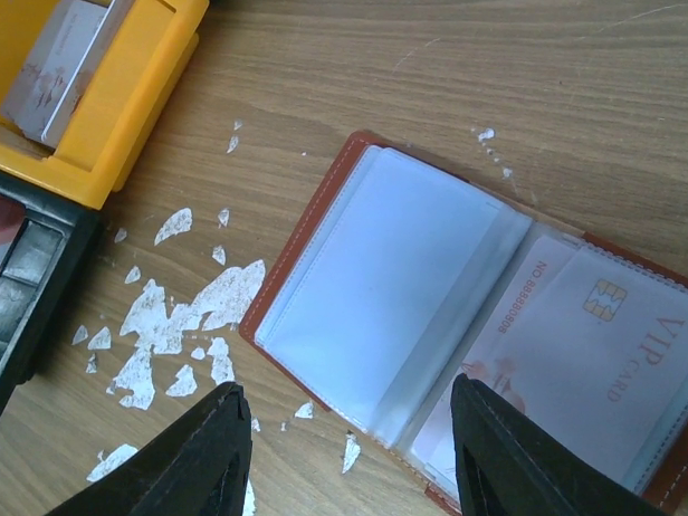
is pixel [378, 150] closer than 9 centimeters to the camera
No.
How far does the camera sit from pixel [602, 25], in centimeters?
The depth is 16.2 centimeters.
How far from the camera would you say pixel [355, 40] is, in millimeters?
It's about 207 millimeters away.
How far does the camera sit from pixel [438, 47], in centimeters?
I'd estimate 18.8 centimeters.
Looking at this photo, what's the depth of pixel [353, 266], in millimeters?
Pixel [353, 266] sits about 169 millimeters away.
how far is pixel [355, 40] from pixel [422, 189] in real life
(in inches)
Around 3.6 inches, point to point.
